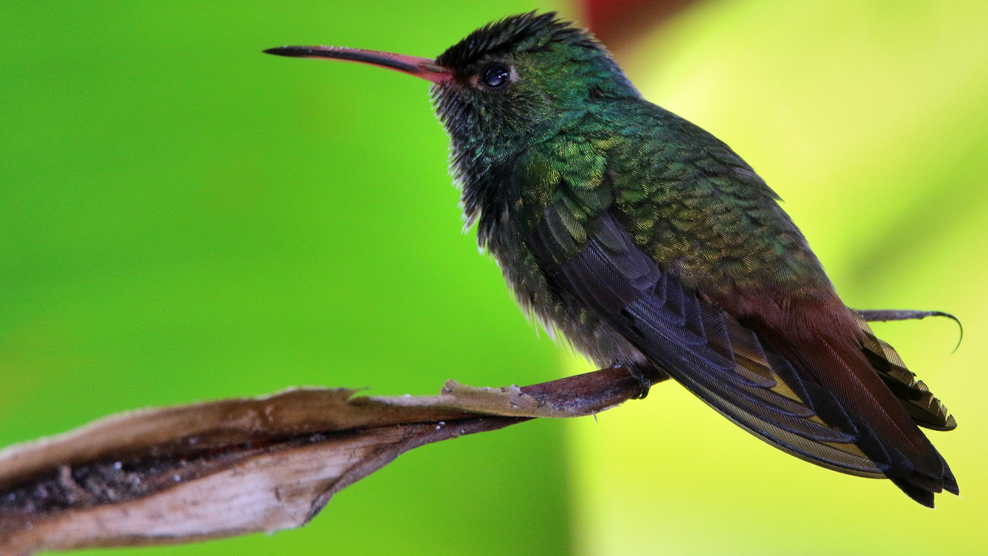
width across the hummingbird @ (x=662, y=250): 2.8 cm
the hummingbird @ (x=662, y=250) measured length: 9.3 cm
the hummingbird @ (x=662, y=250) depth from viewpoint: 18.9 cm
